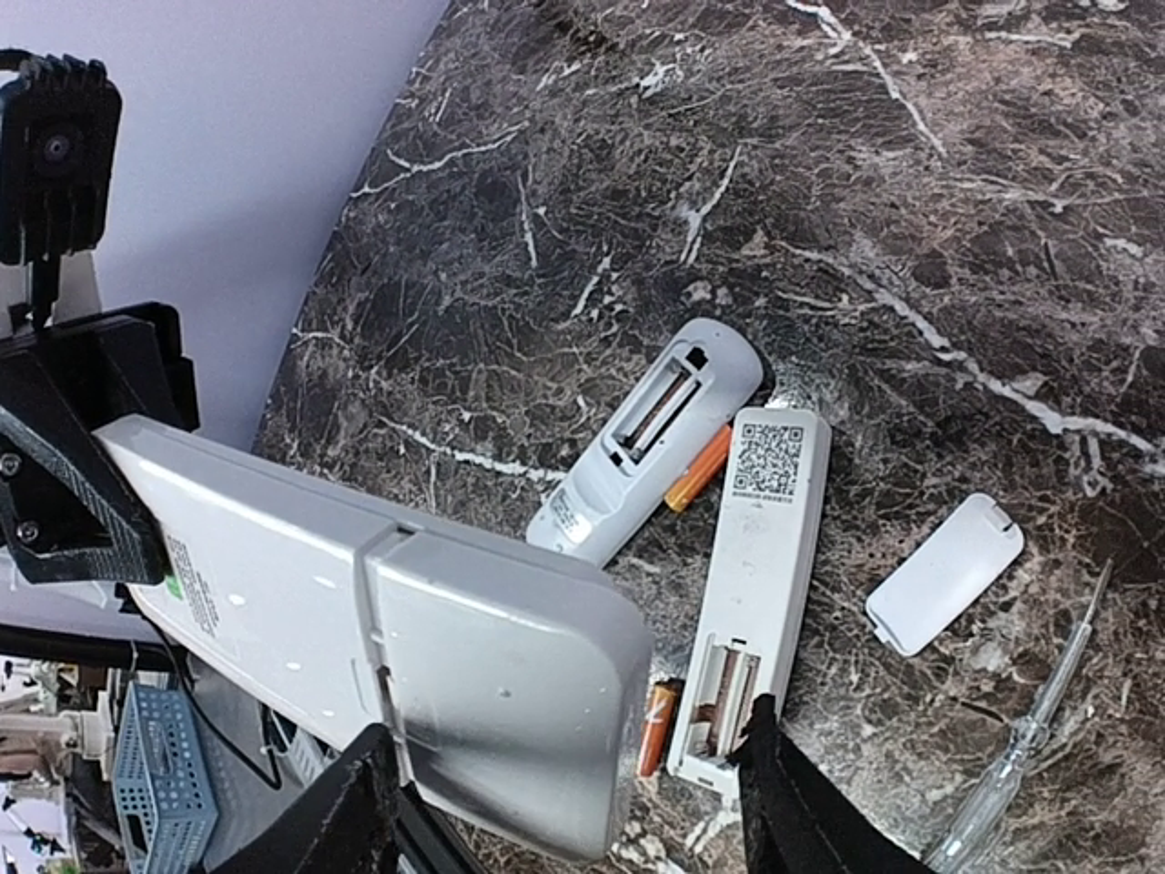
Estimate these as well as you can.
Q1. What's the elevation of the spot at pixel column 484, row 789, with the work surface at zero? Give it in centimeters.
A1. 16.6 cm

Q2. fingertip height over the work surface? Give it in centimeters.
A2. 15.5 cm

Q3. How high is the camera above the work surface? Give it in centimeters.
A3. 23.3 cm

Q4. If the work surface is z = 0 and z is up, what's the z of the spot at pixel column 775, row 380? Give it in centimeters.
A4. 0.0 cm

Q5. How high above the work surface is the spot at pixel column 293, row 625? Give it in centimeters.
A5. 18.8 cm

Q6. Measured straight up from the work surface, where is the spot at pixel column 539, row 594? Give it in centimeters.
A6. 17.7 cm

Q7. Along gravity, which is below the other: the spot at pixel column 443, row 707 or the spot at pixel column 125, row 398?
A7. the spot at pixel column 443, row 707

